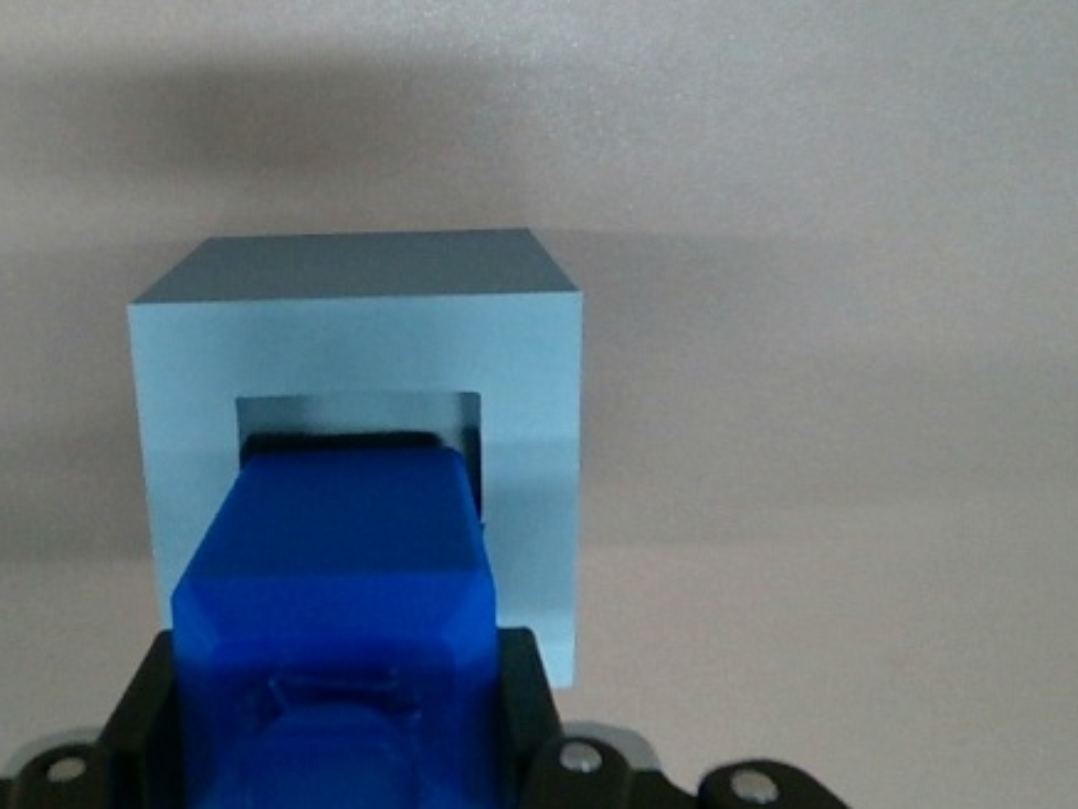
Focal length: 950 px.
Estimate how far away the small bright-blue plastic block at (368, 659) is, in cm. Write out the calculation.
True span ≈ 4.5 cm
Edge pixels: (175, 670), (498, 652)
Span in pixels = sqrt((498 - 175)^2 + (670 - 652)^2) = 324 px
Depth = focal length * true span / span in pixels = 950 * 4.5 / 324 = 13.2 cm
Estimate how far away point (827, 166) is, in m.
0.260
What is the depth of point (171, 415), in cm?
19.3
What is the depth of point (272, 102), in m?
0.255
